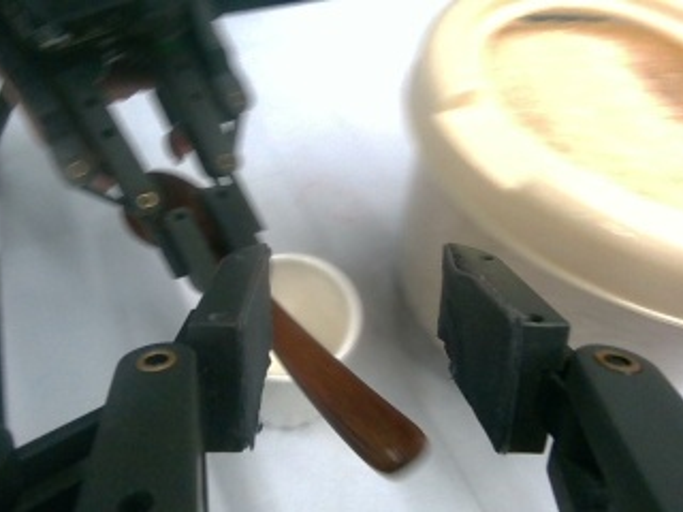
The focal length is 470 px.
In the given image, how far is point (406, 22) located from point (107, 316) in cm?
42.5

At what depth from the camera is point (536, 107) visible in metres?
0.172

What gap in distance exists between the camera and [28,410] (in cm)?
22.7

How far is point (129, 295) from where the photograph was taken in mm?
274

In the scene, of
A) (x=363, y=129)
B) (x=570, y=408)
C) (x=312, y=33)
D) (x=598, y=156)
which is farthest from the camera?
(x=312, y=33)

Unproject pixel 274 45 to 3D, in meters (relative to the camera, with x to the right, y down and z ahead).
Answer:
(-0.067, -0.207, 0.452)

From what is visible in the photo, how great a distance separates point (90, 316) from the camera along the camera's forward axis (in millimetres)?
262

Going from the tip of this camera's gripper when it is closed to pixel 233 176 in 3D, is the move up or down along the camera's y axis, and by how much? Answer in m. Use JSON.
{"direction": "up", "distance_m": 0.035}

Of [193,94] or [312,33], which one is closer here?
[193,94]

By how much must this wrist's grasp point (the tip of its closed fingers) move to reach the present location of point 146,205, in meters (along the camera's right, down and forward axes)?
(-0.066, -0.023, 0.034)

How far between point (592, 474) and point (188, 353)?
0.061 meters

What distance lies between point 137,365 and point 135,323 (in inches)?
8.59

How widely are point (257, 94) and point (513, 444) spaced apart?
1.254 feet

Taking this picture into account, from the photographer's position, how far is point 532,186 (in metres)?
0.141

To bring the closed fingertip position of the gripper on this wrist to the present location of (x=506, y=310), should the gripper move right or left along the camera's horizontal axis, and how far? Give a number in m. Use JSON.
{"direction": "right", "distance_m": 0.024}

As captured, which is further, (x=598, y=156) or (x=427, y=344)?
(x=427, y=344)

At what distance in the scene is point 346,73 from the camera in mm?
436

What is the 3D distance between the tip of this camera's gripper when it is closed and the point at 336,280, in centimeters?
9.9

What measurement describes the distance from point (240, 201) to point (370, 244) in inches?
6.41

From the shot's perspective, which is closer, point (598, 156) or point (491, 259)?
point (491, 259)

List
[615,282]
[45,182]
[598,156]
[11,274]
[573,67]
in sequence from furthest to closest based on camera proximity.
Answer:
[45,182]
[11,274]
[573,67]
[598,156]
[615,282]

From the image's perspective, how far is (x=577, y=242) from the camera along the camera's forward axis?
0.449 ft

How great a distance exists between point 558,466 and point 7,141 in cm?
40.8

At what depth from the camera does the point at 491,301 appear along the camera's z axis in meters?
0.081

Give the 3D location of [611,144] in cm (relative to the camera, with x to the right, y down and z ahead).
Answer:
(10.0, -4.2, 17.8)

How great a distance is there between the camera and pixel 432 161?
0.169 metres

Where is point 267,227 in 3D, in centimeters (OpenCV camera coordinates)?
(-5.1, -2.0, 31.7)
